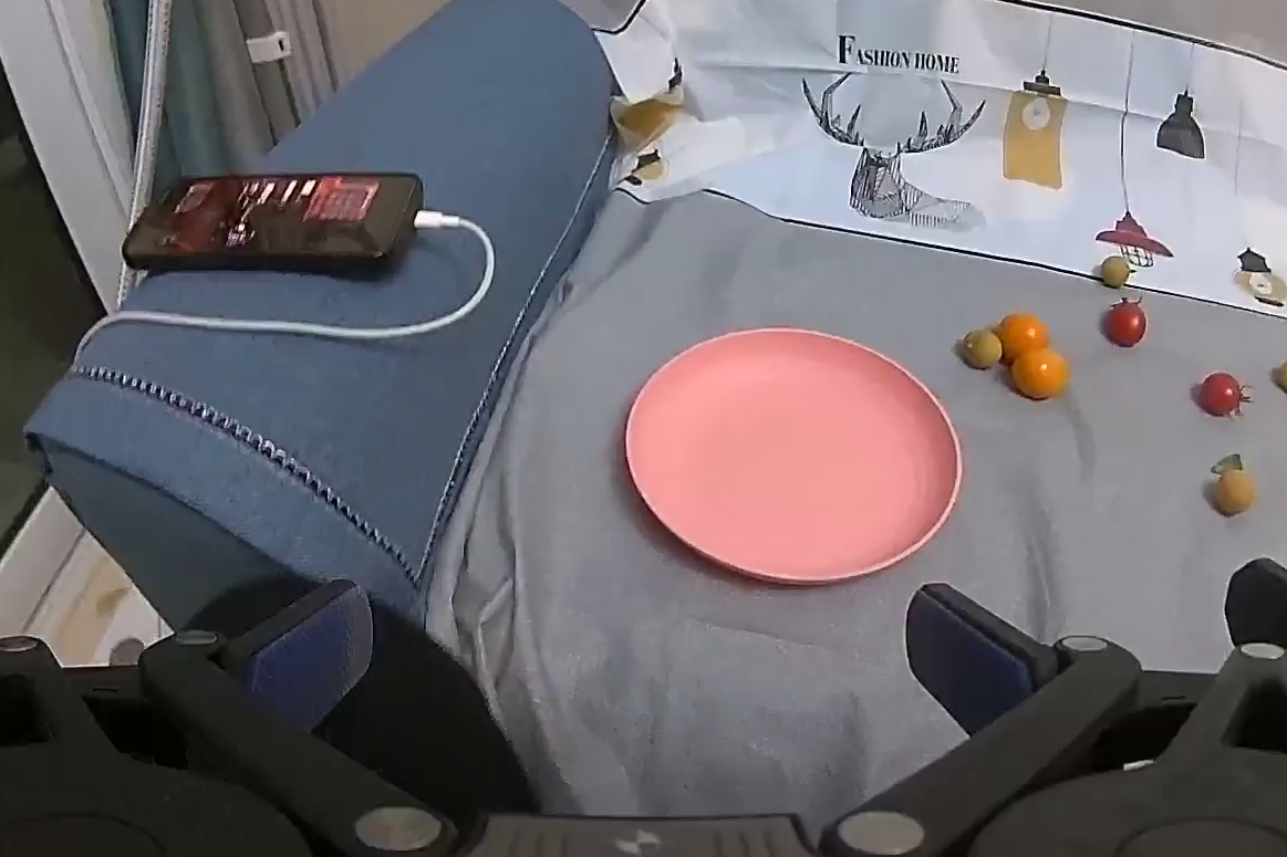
Suppose the phone moved straight down the image without any sideways drift. Would it end up in the left half of the frame? Format: JSON
Answer: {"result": "yes"}
Suppose the lens faces south horizontally: is the phone more to the west or east of the image centre? Format: JSON
Answer: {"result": "east"}
